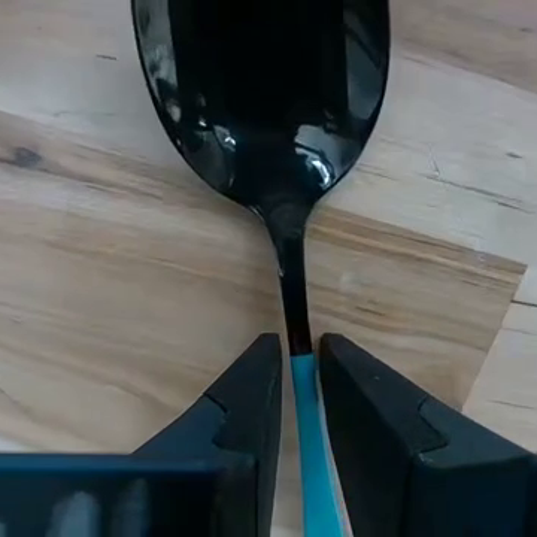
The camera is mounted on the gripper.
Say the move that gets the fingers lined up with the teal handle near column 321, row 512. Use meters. 0.004 meters to the right and 0.037 meters down.
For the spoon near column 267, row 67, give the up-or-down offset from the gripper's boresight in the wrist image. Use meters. 0.060 meters up.
